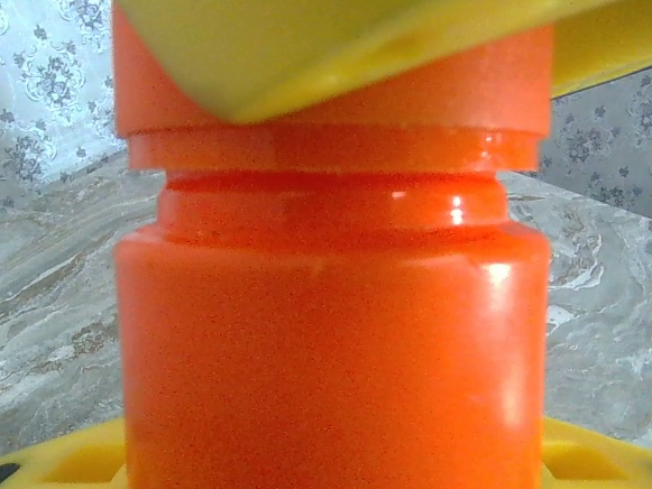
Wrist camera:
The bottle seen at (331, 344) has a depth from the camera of 5 centimeters.
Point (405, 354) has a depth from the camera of 5 centimeters.
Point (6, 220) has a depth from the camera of 43 centimeters.
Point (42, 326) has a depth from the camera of 34 centimeters.
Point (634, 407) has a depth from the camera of 32 centimeters.
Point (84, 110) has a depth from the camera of 49 centimeters.
